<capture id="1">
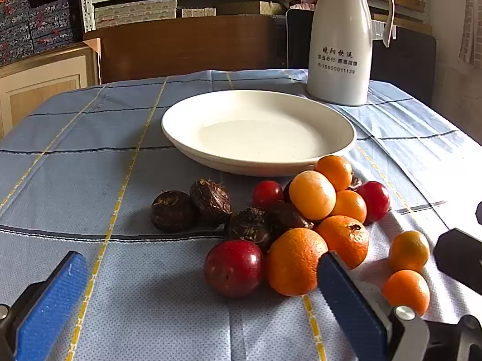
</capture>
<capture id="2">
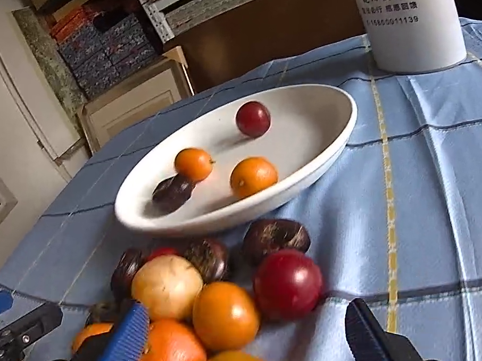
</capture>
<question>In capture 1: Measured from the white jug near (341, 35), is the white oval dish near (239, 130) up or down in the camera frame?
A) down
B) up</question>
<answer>A</answer>
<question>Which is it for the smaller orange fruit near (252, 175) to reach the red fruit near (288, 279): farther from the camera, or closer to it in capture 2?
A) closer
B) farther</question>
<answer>A</answer>
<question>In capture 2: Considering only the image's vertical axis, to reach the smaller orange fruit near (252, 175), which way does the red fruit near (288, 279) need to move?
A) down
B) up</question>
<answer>B</answer>
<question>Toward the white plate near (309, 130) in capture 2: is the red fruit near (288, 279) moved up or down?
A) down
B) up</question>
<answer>B</answer>
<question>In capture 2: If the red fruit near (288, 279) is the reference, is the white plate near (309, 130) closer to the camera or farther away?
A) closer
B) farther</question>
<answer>B</answer>
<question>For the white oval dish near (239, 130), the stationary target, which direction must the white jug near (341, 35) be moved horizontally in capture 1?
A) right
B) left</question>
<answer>B</answer>
